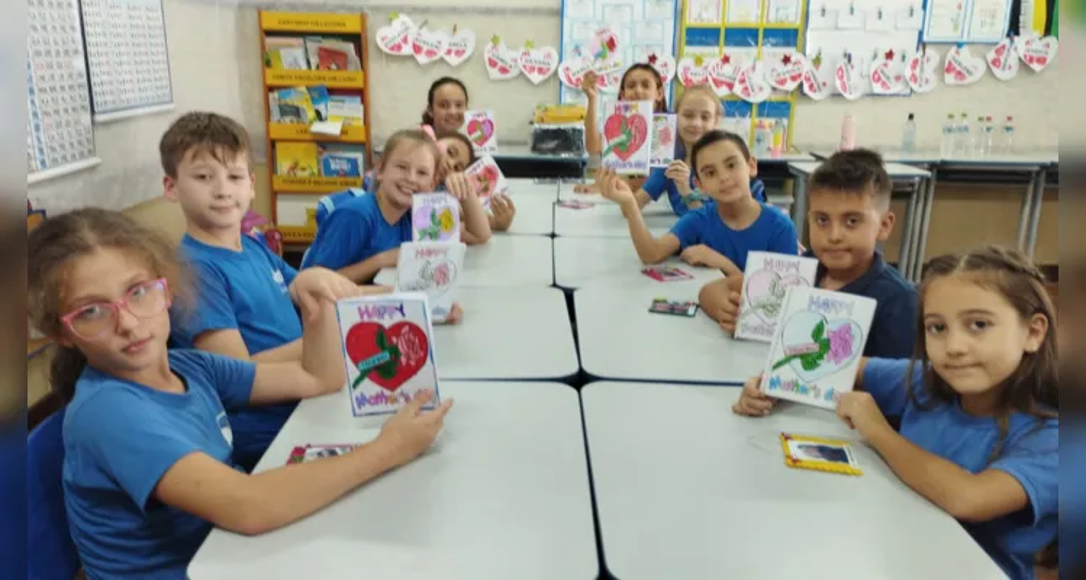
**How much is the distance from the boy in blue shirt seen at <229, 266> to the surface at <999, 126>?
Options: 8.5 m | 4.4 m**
4.4 m

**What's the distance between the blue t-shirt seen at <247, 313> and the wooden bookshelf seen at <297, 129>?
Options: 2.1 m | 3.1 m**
3.1 m

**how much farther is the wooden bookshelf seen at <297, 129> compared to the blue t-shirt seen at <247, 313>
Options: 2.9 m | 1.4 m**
2.9 m

